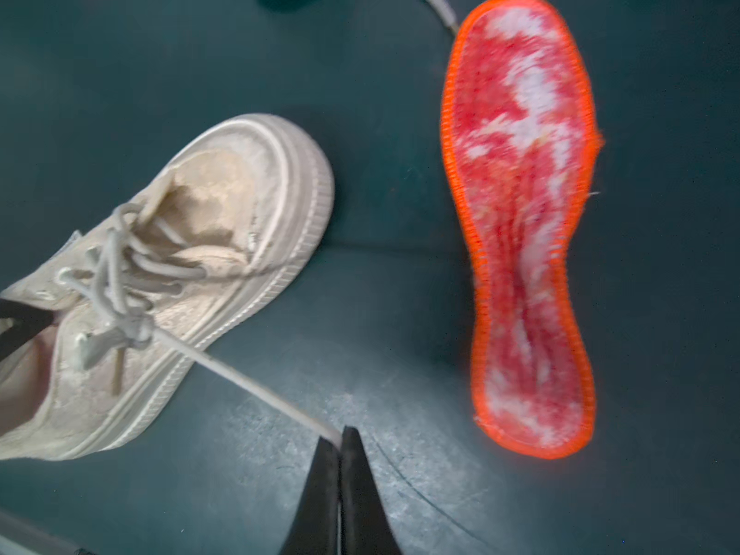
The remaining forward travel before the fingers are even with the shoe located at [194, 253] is 10.3 centimeters.
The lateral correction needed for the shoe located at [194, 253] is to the left.
